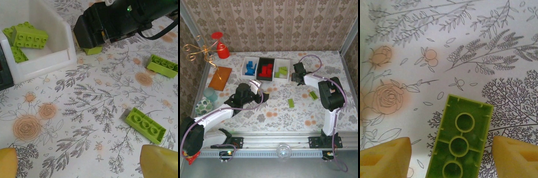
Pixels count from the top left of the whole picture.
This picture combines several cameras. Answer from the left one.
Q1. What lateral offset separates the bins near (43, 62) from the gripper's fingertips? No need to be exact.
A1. 0.05 meters left or so.

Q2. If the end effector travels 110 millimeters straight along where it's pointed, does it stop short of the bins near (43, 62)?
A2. Yes

